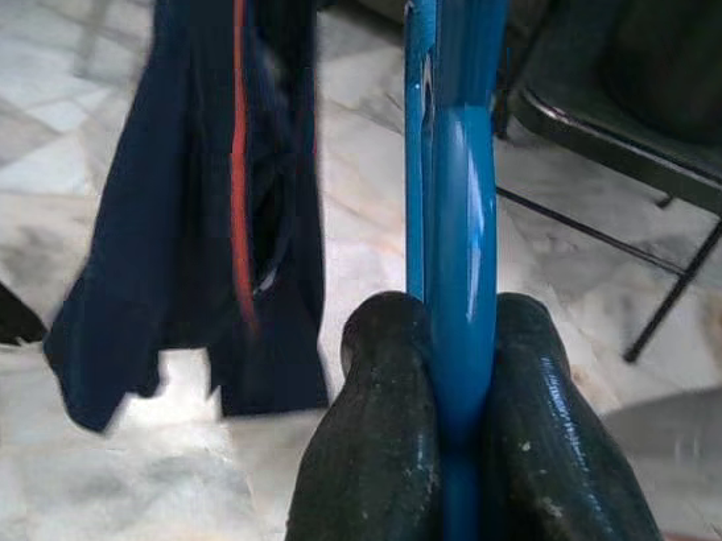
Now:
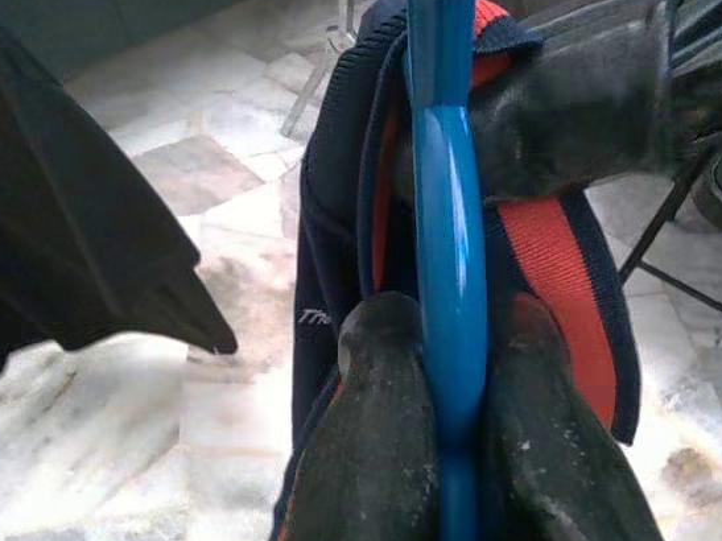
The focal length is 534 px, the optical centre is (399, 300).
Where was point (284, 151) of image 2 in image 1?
[82, 95]
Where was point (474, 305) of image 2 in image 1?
moved
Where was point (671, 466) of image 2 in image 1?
hidden
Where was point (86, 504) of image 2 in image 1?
out of view
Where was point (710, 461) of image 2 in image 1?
hidden
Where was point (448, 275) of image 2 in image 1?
moved
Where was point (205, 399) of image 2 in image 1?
[28, 390]
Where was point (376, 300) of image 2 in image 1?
on the gripper
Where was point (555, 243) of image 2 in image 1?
moved
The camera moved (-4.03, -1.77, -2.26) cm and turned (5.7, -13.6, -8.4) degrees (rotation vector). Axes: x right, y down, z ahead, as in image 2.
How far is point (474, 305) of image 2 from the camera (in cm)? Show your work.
In image 1: it moved, so can't triangulate
Depth by eye ≈ 7.0 cm
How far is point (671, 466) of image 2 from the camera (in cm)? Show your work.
In image 1: hidden, so can't triangulate
Depth by eye ≈ 85.5 cm
